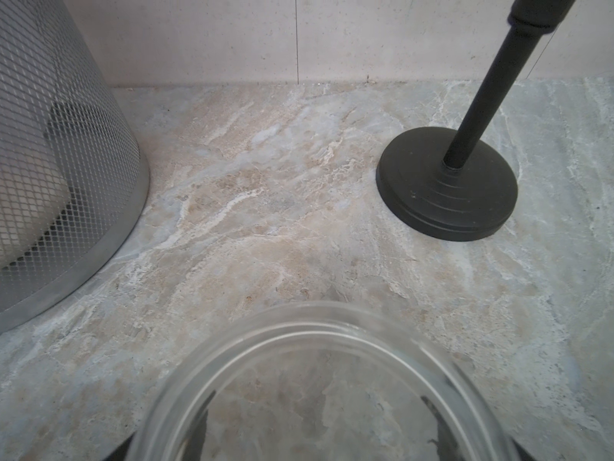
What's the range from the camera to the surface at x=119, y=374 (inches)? In this image, the depth of the surface at x=119, y=374 is roughly 6.0in.
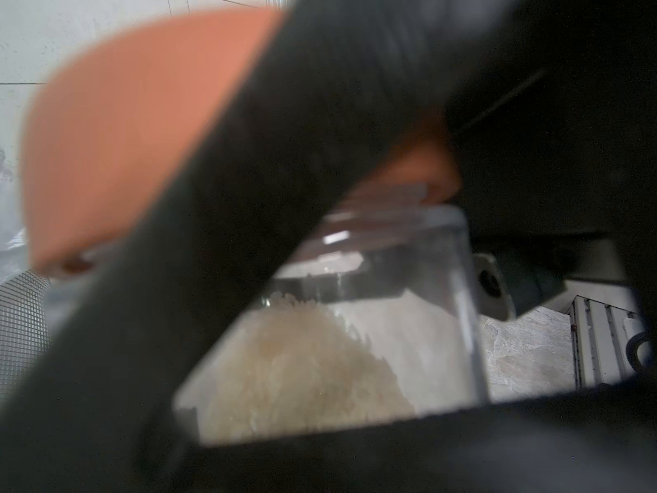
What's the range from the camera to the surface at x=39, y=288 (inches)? In this image, the depth of the surface at x=39, y=288 is roughly 9.4in.
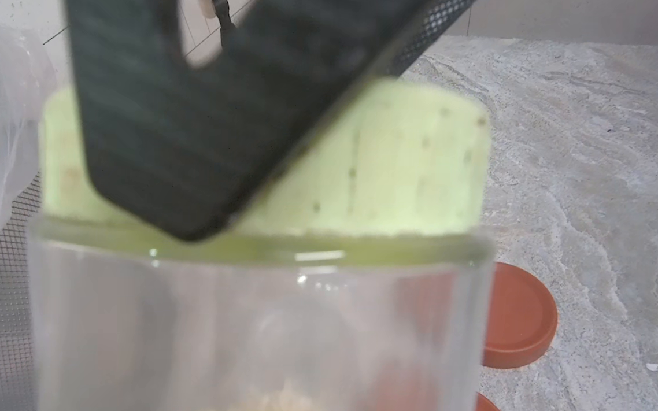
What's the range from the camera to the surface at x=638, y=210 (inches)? In this image, the depth of the surface at x=638, y=210 is roughly 16.3in.
